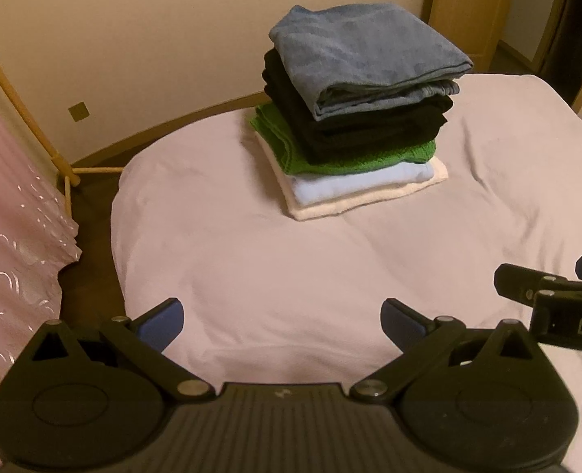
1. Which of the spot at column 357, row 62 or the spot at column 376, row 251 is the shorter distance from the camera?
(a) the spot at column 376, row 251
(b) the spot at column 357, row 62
(b) the spot at column 357, row 62
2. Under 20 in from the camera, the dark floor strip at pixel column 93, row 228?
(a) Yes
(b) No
(b) No
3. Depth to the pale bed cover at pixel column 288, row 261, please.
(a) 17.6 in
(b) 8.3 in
(a) 17.6 in
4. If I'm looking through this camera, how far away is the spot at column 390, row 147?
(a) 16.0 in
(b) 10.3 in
(a) 16.0 in
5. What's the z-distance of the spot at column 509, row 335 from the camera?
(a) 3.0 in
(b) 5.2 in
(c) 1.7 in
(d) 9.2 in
(a) 3.0 in
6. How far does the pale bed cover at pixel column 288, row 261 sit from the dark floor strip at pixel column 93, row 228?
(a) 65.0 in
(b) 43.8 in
(b) 43.8 in
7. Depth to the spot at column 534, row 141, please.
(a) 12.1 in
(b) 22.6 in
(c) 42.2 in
(b) 22.6 in
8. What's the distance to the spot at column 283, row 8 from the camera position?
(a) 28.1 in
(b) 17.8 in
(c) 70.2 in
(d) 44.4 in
(d) 44.4 in
